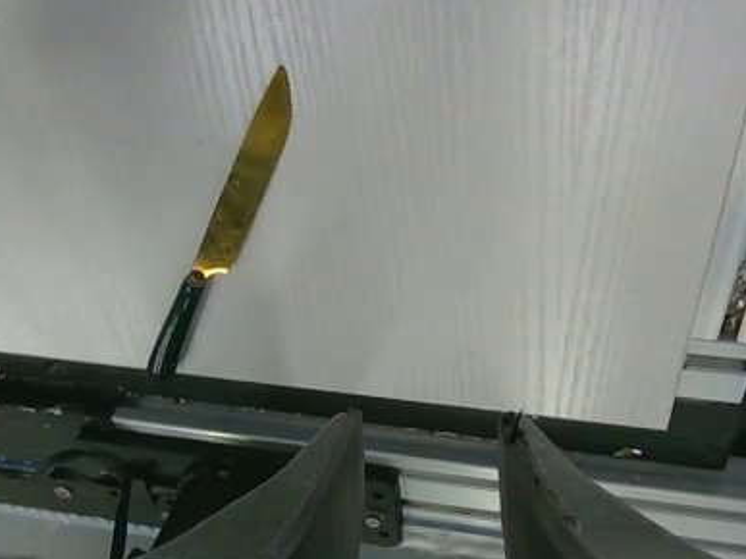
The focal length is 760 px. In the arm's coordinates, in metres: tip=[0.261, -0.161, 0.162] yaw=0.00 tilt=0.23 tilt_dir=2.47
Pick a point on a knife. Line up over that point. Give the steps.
Knife: at (266, 137)
Spot straight below the gripper: (509, 91)
Offset right in the image ≈ -0.092 m
Offset up in the image ≈ -0.027 m
Image right, in the arm's axes = (cos(yaw), sin(yaw)) = (cos(0.00), sin(0.00)) = (1.000, 0.000)
Image up, in the arm's axes = (-sin(yaw), cos(yaw)) = (0.000, 1.000)
Move = offset right × image right + offset up × image up = -0.092 × (1.000, 0.000) + (-0.027) × (0.000, 1.000) = (-0.092, -0.027) m
Target = tip + move = (0.261, -0.161) + (-0.092, -0.027) = (0.169, -0.188) m
Distance to move = √((-0.092)² + (-0.027)²) = 0.096 m
Lined up already (within 0.02 m)? 0.096 ≥ 0.02, so no
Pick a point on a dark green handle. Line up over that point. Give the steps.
Dark green handle: at (172, 344)
Spot straight below the gripper: (509, 91)
Offset right in the image ≈ -0.157 m
Offset up in the image ≈ -0.143 m
Image right, in the arm's axes = (cos(yaw), sin(yaw)) = (cos(0.00), sin(0.00)) = (1.000, 0.000)
Image up, in the arm's axes = (-sin(yaw), cos(yaw)) = (0.000, 1.000)
Move = offset right × image right + offset up × image up = -0.157 × (1.000, 0.000) + (-0.143) × (0.000, 1.000) = (-0.157, -0.143) m
Target = tip + move = (0.261, -0.161) + (-0.157, -0.143) = (0.104, -0.304) m
Distance to move = √((-0.157)² + (-0.143)²) = 0.212 m
Lined up already (within 0.02 m)? 0.212 ≥ 0.02, so no
